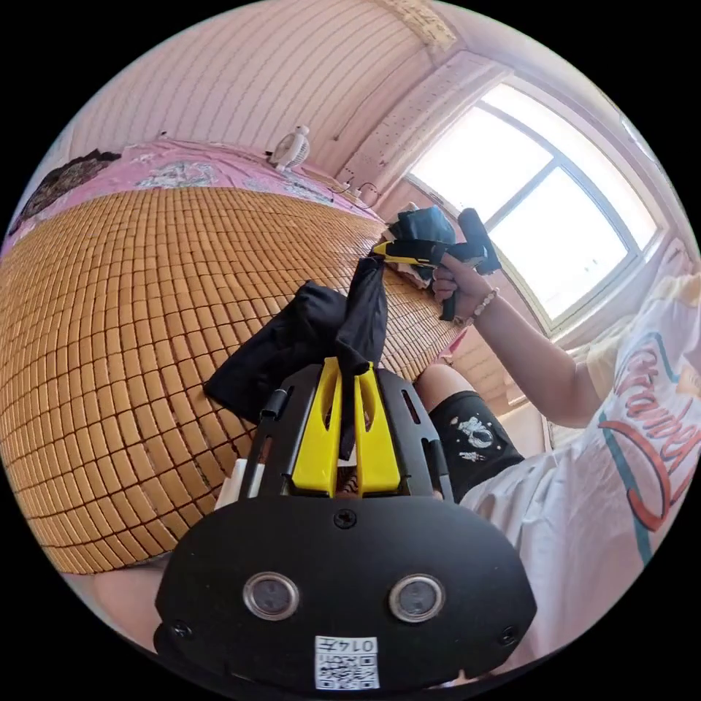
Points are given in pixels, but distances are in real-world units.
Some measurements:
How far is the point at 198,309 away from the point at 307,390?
11.2 in
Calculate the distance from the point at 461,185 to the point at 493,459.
83.6 in
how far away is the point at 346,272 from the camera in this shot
21.9 in
